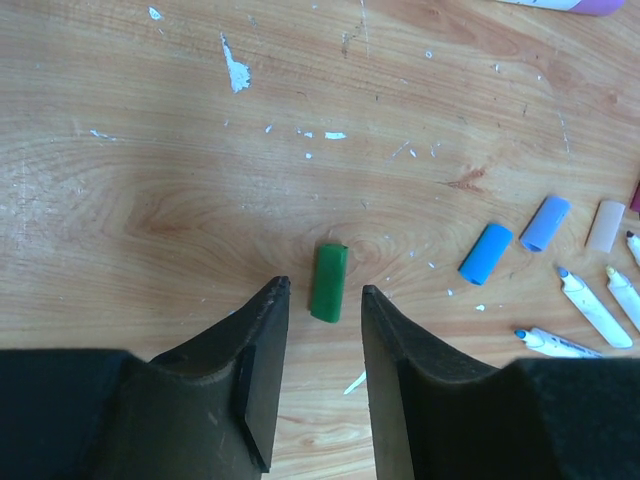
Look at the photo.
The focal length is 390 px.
The green cap at column 329, row 283 sits 16 cm from the camera.
The distance of the green cap at column 329, row 283 from the spot at column 499, row 134 is about 11 cm.
The front-to-back separation from the wooden table at column 150, row 150 back to the pale beige cap at column 605, row 227 is 11 cm.
The distance from the camera to the light blue cap at column 546, row 224 comes out to 21 cm.
The depth of the spot at column 243, row 123 is 13 cm.
A straight line from the pale beige cap at column 605, row 227 to the wooden table at column 150, row 150 would be 25 cm long.
The direct distance between the spot at column 196, row 70 and the spot at column 515, row 262 works out to 18 cm.
From the viewpoint of this photo, the spot at column 364, row 261 is 17 cm away.
